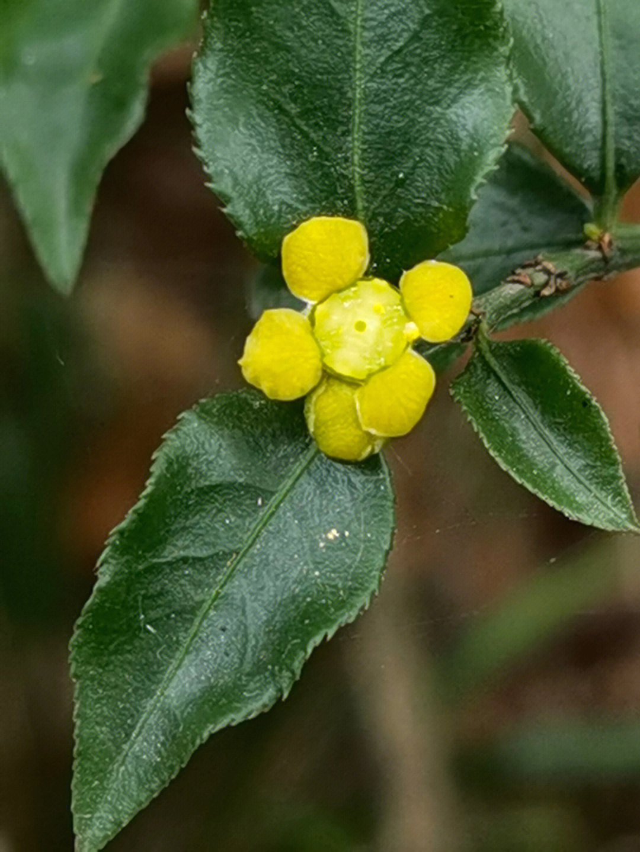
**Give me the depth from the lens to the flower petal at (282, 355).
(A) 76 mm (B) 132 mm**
A

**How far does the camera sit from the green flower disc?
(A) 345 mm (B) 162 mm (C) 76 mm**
C

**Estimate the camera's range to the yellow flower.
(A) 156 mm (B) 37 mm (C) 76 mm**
C

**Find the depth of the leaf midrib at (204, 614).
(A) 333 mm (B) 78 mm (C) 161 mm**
B

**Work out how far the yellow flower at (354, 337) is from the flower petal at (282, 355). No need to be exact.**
3 mm

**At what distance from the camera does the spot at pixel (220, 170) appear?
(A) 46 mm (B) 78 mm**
B

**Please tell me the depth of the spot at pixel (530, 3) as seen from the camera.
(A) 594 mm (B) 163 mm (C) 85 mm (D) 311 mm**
C

